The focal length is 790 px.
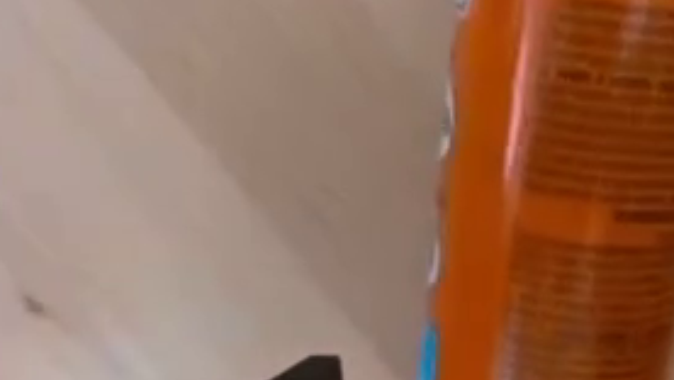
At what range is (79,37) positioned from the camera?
0.18 m

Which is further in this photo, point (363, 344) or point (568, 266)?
point (363, 344)

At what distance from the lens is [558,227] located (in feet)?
0.35

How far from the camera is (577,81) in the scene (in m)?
0.10

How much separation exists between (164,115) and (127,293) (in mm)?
44

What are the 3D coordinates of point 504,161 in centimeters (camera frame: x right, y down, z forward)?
(2.3, -0.4, 10.8)

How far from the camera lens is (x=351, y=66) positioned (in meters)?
0.16

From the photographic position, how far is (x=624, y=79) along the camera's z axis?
0.10 m

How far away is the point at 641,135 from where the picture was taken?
10.1 centimetres

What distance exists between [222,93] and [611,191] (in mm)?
93

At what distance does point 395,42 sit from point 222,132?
4.2 cm

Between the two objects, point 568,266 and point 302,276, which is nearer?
point 568,266

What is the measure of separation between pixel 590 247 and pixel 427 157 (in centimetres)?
6.0

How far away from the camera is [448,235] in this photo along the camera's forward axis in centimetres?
11.8

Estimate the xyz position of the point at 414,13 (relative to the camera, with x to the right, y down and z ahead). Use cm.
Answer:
(1.6, -3.4, 15.6)

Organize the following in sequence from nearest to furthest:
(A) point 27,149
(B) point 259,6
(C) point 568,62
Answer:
(C) point 568,62, (B) point 259,6, (A) point 27,149

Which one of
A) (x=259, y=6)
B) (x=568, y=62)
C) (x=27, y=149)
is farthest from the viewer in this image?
(x=27, y=149)

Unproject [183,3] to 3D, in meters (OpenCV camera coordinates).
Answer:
(-0.029, -0.037, 0.171)

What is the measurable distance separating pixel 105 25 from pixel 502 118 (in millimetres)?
101

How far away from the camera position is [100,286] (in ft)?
0.64

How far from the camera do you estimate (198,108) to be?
0.575 ft

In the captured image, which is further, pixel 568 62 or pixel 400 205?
pixel 400 205
